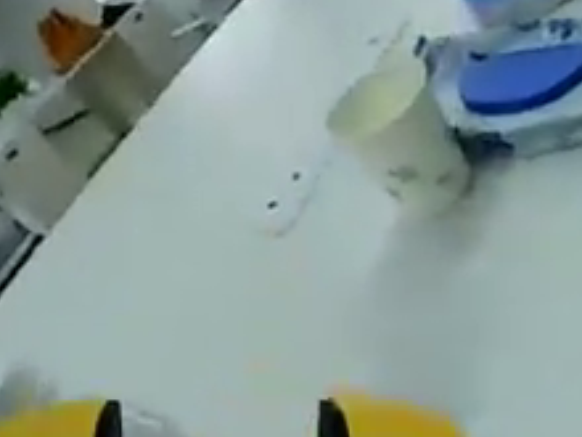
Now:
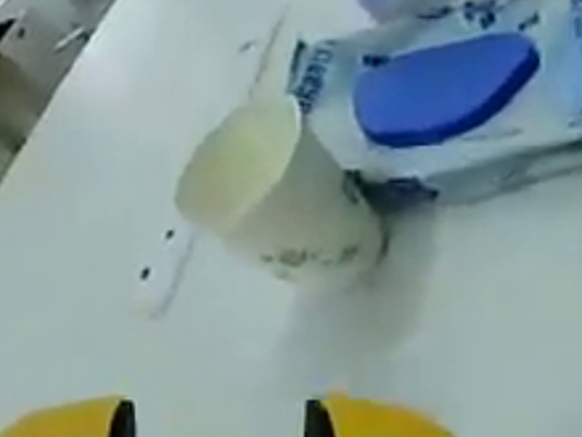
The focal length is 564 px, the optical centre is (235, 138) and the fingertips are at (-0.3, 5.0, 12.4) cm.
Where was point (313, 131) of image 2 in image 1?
[431, 89]
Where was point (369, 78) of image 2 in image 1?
[472, 68]
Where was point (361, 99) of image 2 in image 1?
[464, 81]
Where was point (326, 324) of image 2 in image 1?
[420, 238]
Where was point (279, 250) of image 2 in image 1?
[398, 165]
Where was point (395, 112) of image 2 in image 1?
[489, 90]
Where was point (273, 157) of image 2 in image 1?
[401, 102]
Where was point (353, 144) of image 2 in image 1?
[455, 109]
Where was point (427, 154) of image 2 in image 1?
[508, 119]
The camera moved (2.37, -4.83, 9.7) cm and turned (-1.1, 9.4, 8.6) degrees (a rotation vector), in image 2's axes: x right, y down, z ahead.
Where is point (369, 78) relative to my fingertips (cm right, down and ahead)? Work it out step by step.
Same point in image 1: (472, 68)
Lens distortion: too large to triangulate
Depth ≈ 32.8 cm
Right of the camera ≈ 8.0 cm
Down from the camera ≈ -3.6 cm
From the fingertips = (right, down, depth) − fingertips = (8.0, -3.6, 32.8) − (-0.3, 5.0, 12.4) = (8.3, -8.6, 20.4) cm
Between the fingers? no
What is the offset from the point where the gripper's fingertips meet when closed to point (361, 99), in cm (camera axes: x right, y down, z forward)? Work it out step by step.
Same point in image 1: (464, 81)
Lens distortion: too large to triangulate
Depth ≈ 31.9 cm
Right of the camera ≈ 7.3 cm
Down from the camera ≈ -2.3 cm
From the fingertips = (right, down, depth) − fingertips = (7.3, -2.3, 31.9) − (-0.3, 5.0, 12.4) = (7.6, -7.3, 19.5) cm
Between the fingers? no
